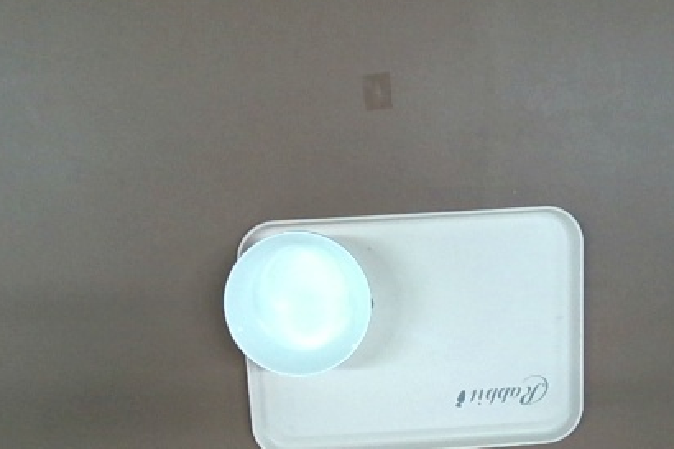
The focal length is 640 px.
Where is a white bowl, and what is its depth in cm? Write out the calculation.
Pixel: (300, 300)
Opposite edges: (224, 304), (370, 304)
Size in the image = 370 − 224 = 146 px
True size ≈ 12.0 cm
Distance from the camera = focal length × true size / size in the image = 640 × 12.0 / 146 = 52.6 cm
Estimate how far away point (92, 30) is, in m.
0.528
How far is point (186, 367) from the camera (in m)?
0.577
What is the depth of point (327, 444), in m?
0.593
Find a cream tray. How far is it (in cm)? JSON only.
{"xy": [485, 306], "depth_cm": 57.7}
